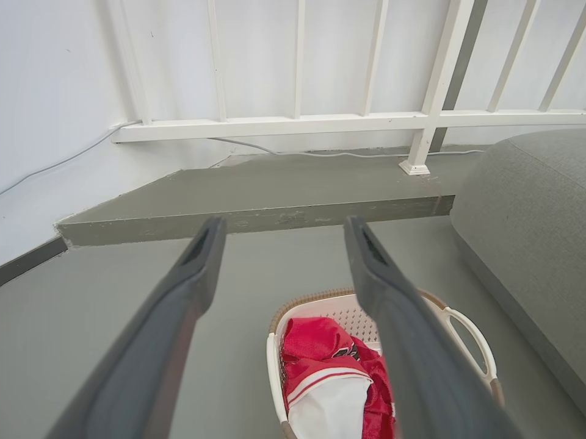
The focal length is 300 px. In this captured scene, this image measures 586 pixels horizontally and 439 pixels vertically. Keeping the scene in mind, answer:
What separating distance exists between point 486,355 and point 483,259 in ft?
0.822

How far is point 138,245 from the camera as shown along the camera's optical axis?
29.48 inches

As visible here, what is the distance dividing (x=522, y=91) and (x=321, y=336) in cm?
102.3

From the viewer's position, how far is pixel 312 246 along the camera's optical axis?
2.543 ft

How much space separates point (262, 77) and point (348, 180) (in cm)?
42.4

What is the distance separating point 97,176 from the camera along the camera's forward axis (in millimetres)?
717

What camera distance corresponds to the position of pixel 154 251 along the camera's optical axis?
738mm

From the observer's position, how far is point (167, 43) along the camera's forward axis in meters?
0.721

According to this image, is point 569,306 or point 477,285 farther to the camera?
point 477,285

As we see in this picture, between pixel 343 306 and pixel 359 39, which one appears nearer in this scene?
pixel 343 306

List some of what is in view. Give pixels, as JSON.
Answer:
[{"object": "basket", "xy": [463, 322]}]

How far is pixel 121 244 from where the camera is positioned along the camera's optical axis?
749mm

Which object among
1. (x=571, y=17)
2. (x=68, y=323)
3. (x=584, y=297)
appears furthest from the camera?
(x=571, y=17)

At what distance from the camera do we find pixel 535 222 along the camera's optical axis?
0.492m

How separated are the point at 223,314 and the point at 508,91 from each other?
1.064m

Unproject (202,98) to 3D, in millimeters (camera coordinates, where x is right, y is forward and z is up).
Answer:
(-272, 876, 368)

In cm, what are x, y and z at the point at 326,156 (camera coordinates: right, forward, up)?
(11.3, 102.4, 21.7)

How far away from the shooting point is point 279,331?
0.447m
